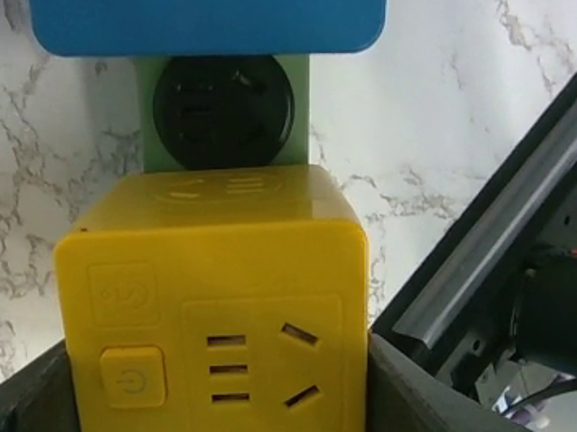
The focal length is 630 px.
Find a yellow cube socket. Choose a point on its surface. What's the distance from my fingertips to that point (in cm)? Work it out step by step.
Where the fingertips would meet: pixel (223, 350), depth ≈ 14.9 cm
Yellow cube socket: pixel (215, 286), depth ≈ 11.7 cm
Ahead = object depth − fingertip depth = 11.7 − 14.9 = -3.2 cm
Right of the fingertips ≈ -0.1 cm
Down from the fingertips ≈ -1.6 cm
Total distance = √(ahead² + right² + down²) = √((-3.2)² + (-0.1)² + (-1.6)²) = 3.6 cm
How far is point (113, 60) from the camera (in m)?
0.184
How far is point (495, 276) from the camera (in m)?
0.341
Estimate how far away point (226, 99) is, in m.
0.161
